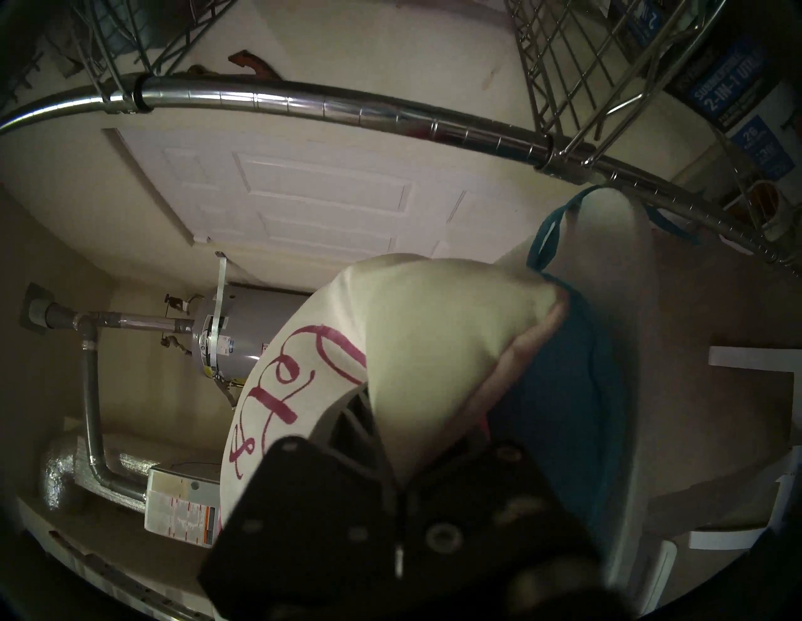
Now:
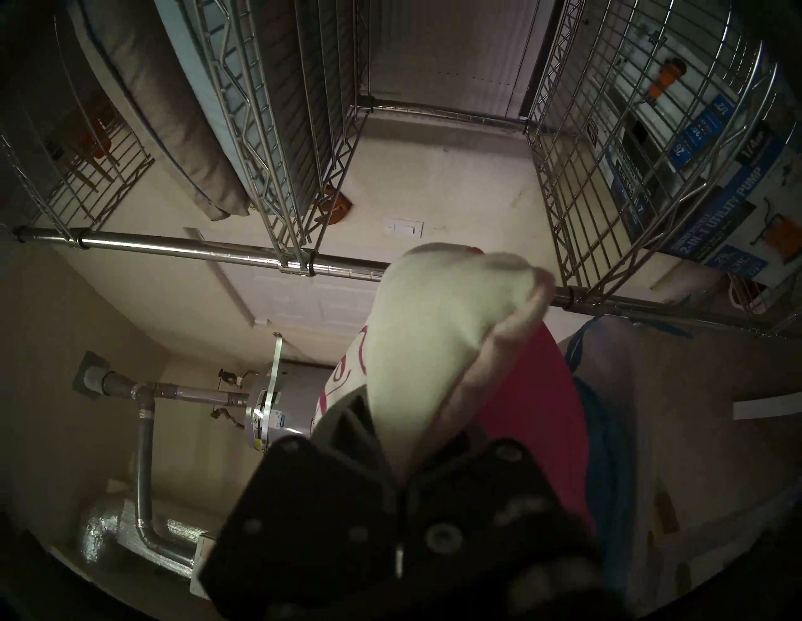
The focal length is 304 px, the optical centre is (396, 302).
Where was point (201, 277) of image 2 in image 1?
[128, 189]
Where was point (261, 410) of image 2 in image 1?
[208, 335]
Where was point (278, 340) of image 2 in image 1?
[222, 260]
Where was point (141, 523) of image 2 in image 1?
[93, 460]
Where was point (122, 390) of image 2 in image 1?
[64, 322]
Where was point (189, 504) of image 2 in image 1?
[145, 436]
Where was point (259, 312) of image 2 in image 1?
[196, 228]
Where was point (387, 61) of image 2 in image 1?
out of view
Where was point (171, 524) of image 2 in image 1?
[124, 458]
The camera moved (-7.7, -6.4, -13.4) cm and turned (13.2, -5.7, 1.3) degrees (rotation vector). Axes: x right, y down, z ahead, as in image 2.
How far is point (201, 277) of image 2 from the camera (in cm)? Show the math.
In image 1: (128, 189)
Lens distortion: too large to triangulate
Depth ≈ 141.5 cm
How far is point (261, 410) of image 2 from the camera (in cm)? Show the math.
In image 1: (208, 335)
Lens distortion: too large to triangulate
Depth ≈ 185.9 cm
